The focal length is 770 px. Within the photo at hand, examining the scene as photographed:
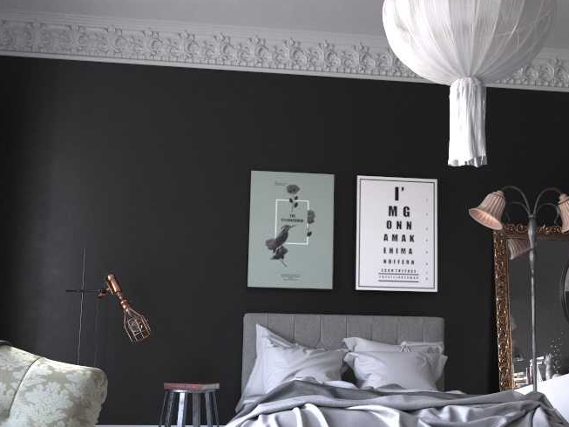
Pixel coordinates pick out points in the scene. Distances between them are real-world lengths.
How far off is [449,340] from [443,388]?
46 centimetres

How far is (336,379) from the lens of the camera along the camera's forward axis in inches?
243

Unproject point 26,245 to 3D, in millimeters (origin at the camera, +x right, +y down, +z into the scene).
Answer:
(-2218, 278, 6802)

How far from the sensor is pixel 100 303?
6.77m

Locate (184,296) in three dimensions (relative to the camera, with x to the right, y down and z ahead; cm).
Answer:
(-88, 73, 683)

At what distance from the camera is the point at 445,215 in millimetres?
7148

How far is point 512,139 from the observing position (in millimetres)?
7323

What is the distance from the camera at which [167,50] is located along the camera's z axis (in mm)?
7127

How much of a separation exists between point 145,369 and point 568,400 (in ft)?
12.4

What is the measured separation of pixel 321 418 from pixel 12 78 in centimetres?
449

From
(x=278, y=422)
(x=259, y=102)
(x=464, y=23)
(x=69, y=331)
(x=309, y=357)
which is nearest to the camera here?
(x=464, y=23)

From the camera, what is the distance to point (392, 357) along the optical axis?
6231mm

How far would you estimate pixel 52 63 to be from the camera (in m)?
7.08

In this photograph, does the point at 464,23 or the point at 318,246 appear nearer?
the point at 464,23

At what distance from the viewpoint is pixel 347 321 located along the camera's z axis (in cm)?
675

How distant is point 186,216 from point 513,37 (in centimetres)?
420

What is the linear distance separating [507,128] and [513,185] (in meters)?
0.55

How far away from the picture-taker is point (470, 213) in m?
6.56

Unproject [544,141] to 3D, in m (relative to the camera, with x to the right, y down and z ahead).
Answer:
(2.50, -0.69, 7.34)

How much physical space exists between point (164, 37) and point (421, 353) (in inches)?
143

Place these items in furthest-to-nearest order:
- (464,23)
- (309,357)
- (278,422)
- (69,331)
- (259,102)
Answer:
(259,102)
(69,331)
(309,357)
(278,422)
(464,23)

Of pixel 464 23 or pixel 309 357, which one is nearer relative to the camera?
pixel 464 23

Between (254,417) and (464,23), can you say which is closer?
(464,23)
